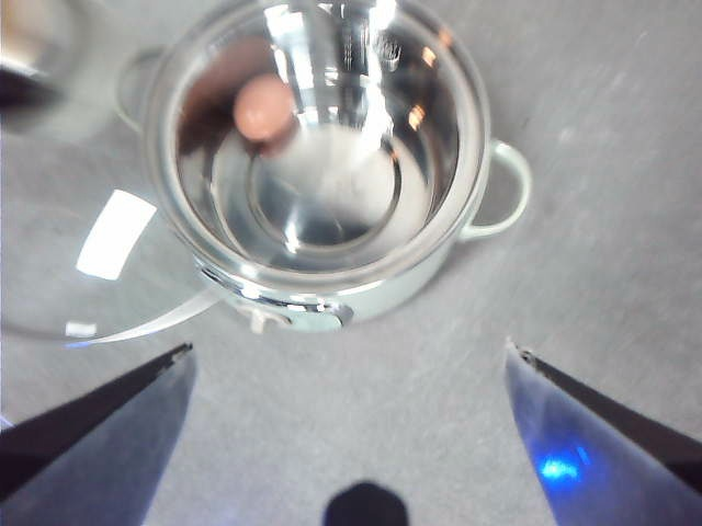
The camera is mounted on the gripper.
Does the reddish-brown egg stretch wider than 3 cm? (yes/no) Yes
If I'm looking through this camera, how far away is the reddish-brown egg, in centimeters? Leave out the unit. 39.7
